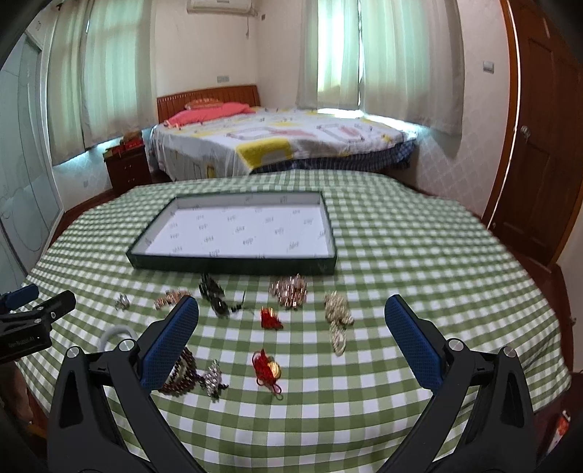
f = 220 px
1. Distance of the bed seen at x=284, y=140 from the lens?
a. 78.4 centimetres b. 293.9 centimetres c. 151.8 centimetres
a
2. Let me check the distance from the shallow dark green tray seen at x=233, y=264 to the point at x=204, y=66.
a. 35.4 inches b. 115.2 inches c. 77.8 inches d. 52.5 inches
b
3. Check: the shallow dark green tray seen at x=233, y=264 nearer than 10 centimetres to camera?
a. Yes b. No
b
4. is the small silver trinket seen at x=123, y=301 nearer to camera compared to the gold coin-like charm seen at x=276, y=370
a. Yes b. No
b
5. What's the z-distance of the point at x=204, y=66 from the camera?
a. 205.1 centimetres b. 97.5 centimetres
a
